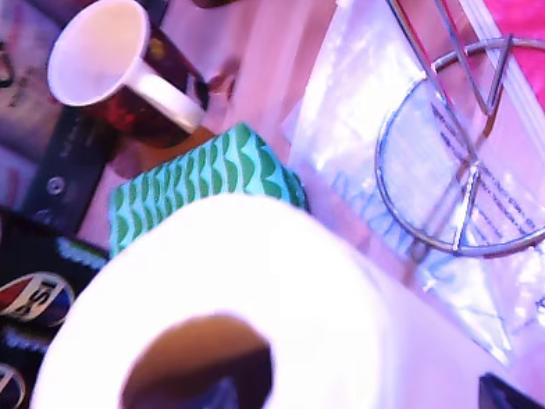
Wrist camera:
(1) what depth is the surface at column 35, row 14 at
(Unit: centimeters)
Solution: Approximately 46.7 centimeters
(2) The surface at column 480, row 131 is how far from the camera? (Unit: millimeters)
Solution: Approximately 368 millimeters
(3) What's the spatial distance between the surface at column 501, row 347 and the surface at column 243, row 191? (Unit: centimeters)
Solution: Approximately 16.9 centimeters
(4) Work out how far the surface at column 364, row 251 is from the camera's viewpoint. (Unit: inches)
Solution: Approximately 14.9 inches
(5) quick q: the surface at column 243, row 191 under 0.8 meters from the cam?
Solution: Yes
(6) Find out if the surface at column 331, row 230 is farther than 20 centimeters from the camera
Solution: Yes
